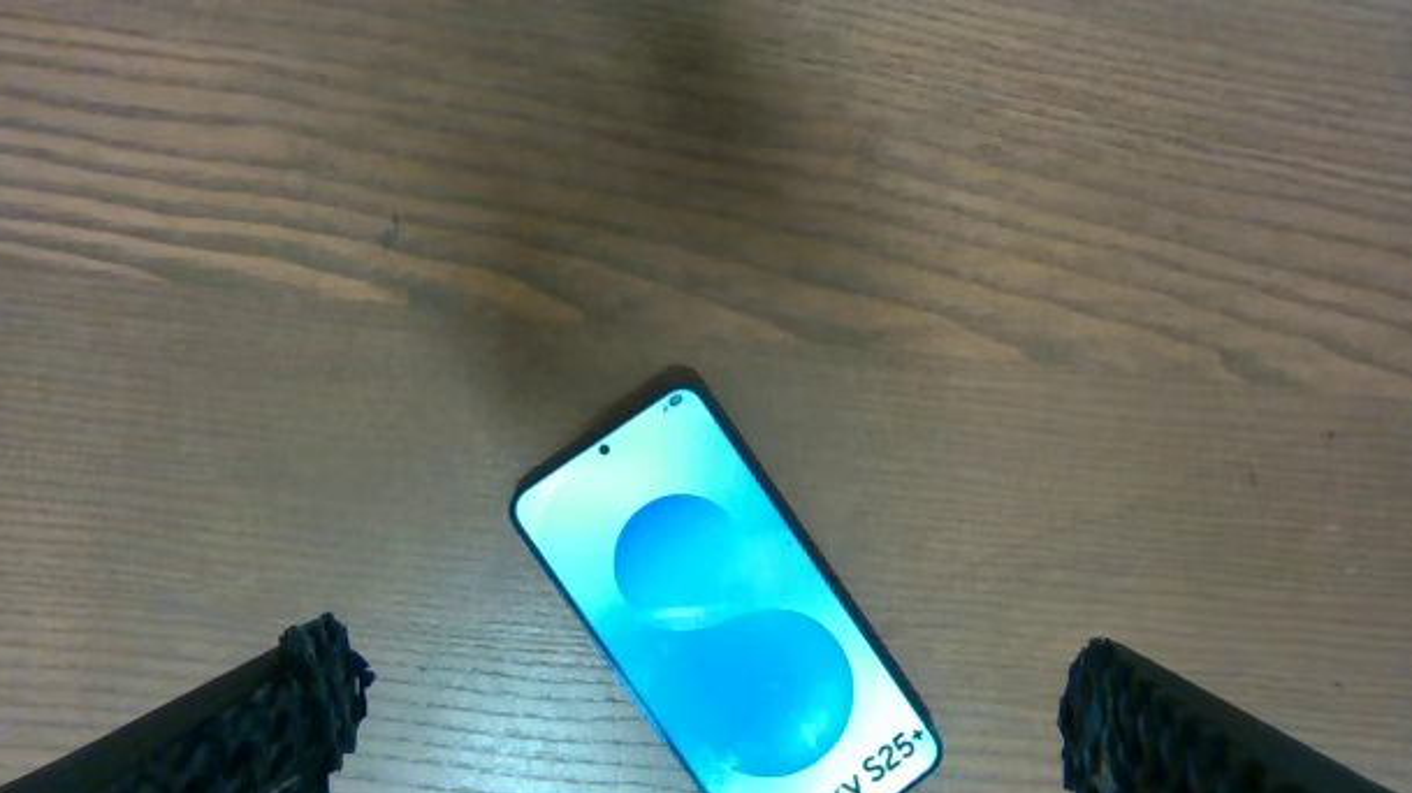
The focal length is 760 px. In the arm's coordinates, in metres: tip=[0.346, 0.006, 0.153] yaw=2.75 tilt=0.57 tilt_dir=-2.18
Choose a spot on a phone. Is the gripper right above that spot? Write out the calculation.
Phone: at (666, 536)
Where the gripper would land: (643, 566)
Gap right in the image: about 0.008 m
Gap up in the image: about 0.010 m
Image right, in the arm's axes = (cos(yaw), sin(yaw)) = (cos(2.75), sin(2.75)) = (-0.924, 0.382)
Image up, in the arm's axes = (-sin(yaw), cos(yaw)) = (-0.382, -0.924)
Move = gap right * image right + gap up * image up = 0.008 * (-0.924, 0.382) + 0.010 * (-0.382, -0.924) = (-0.011, -0.006) m
New position = tip + move = (0.346, 0.006) + (-0.011, -0.006) = (0.335, 0.000) m
Length of the move = sqrt((-0.011)^2 + (-0.006)^2) = 0.013 m
Lined up (within 0.02 m)? 0.013 < 0.02, so yes
